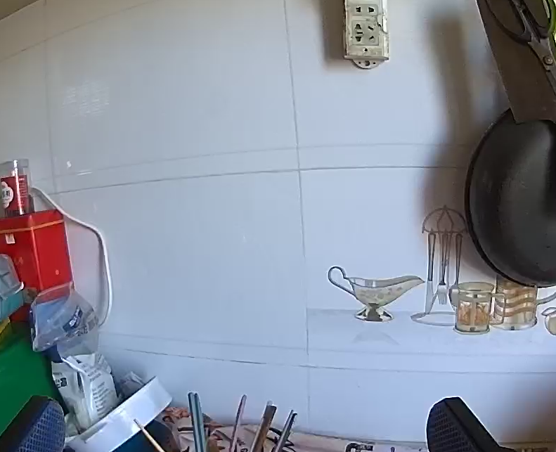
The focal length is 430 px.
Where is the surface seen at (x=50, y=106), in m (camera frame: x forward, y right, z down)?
(0.688, -0.402, -0.228)

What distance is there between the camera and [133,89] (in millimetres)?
642

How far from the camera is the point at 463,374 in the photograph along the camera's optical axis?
1.898 feet

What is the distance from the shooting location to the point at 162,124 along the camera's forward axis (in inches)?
25.15

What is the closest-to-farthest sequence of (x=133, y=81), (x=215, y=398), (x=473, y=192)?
(x=473, y=192), (x=133, y=81), (x=215, y=398)

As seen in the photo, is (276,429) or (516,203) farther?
(276,429)

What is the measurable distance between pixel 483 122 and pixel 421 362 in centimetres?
35.0

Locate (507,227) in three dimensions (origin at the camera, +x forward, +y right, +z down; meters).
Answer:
(0.467, 0.273, -0.006)

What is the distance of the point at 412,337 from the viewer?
59.2cm

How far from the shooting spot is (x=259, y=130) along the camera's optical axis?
0.603 meters

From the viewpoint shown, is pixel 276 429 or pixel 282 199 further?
pixel 276 429

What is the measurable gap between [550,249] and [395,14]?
0.360 metres

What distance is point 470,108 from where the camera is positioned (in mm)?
523

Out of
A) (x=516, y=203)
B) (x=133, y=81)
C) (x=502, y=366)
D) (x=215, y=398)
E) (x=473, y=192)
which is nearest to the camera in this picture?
(x=516, y=203)

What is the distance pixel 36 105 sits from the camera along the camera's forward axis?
69.7cm

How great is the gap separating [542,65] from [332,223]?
1.157 feet

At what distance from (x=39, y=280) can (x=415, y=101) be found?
0.642 meters

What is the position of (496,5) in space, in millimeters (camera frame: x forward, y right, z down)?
(425, 263, -270)

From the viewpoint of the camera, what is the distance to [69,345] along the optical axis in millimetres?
561

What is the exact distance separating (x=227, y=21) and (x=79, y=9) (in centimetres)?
29.0

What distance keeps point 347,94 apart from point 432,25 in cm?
15.6

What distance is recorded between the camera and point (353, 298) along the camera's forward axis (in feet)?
1.991
